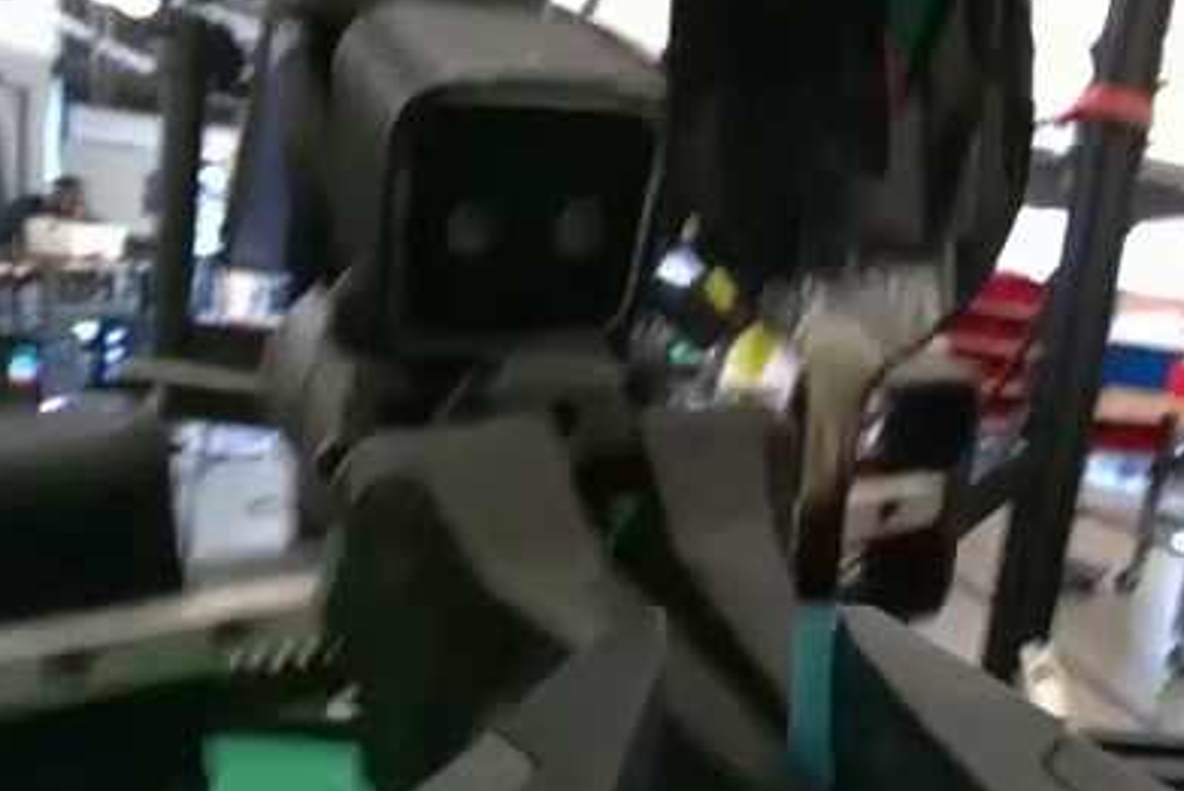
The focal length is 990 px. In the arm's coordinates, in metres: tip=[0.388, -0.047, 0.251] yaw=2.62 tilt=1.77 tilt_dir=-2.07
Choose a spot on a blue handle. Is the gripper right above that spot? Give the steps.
Blue handle: at (816, 722)
Going straight down, the gripper lands at: (755, 725)
Offset right in the picture ≈ 0.006 m
Offset up in the picture ≈ 0.001 m
Picture right, in the arm's axes = (cos(yaw), sin(yaw)) = (cos(2.62), sin(2.62)) = (-0.867, 0.498)
Picture up, in the arm's axes = (-sin(yaw), cos(yaw)) = (-0.498, -0.867)
Move = offset right × picture right + offset up × picture up = 0.006 × (-0.867, 0.498) + 0.001 × (-0.498, -0.867) = (-0.006, 0.002) m
Goal = tip + move = (0.388, -0.047) + (-0.006, 0.002) = (0.382, -0.045) m
Distance to move = √((-0.006)² + 0.002²) = 0.006 m
Lined up (within 0.02 m)? 0.006 < 0.02, so yes
